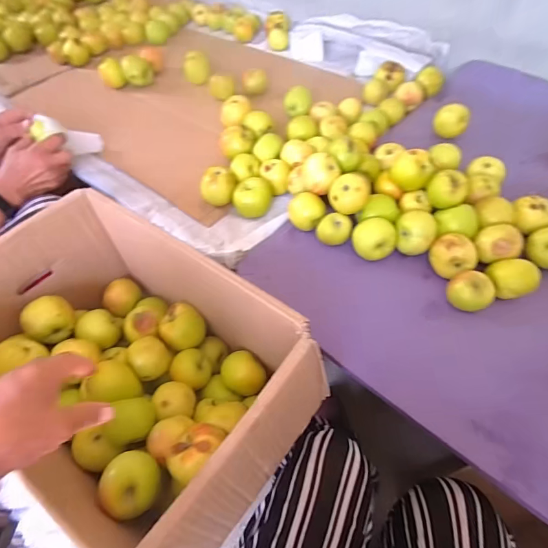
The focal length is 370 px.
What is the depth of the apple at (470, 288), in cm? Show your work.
Edges: (445, 291), (495, 291)
Physical size ≈ 7.1 cm
Size in pixels = 495 − 445 = 50 px
Depth = focal length × physical size / size in pixels = 370 × 7.1 / 50 = 52.5 cm
